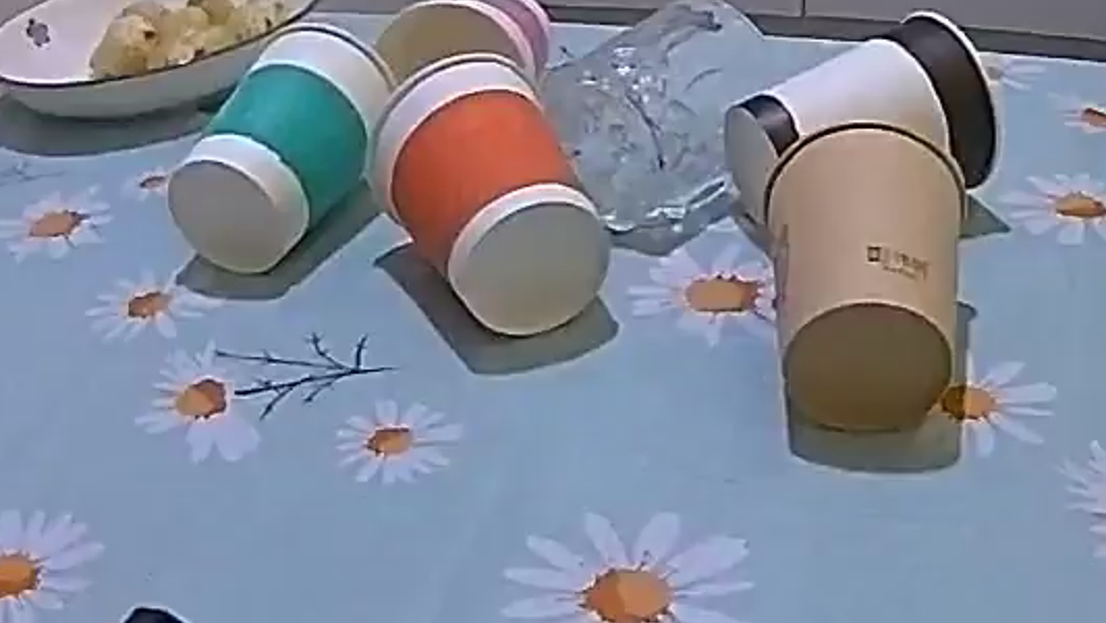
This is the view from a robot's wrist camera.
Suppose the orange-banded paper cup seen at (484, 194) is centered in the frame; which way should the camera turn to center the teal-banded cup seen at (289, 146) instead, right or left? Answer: left
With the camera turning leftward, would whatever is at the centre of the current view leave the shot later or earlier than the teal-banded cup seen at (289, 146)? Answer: earlier
